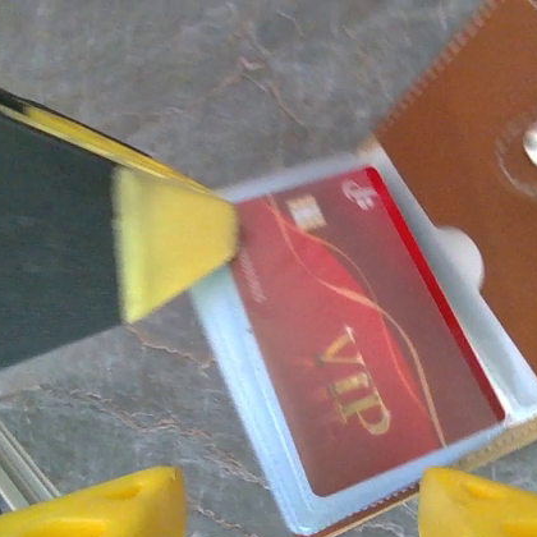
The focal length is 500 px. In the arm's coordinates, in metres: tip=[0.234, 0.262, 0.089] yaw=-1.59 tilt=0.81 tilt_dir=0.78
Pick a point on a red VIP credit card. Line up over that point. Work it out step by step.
Red VIP credit card: pixel (379, 380)
Going straight down, the gripper lands at: (394, 454)
Gap right in the image ≈ -0.006 m
Gap up in the image ≈ 0.018 m
Image right, in the arm's axes = (cos(yaw), sin(yaw)) = (cos(-1.59), sin(-1.59)) = (-0.019, -1.000)
Image up, in the arm's axes = (-sin(yaw), cos(yaw)) = (1.000, -0.019)
Move = gap right · image right + gap up · image up = -0.006 · (-0.019, -1.000) + 0.018 · (1.000, -0.019) = (0.018, 0.006) m
Goal = tip + move = (0.234, 0.262) + (0.018, 0.006) = (0.252, 0.268) m
Distance to move = √(0.018² + 0.006²) = 0.019 m
Lined up already (within 0.02 m)? 0.019 < 0.02, so yes
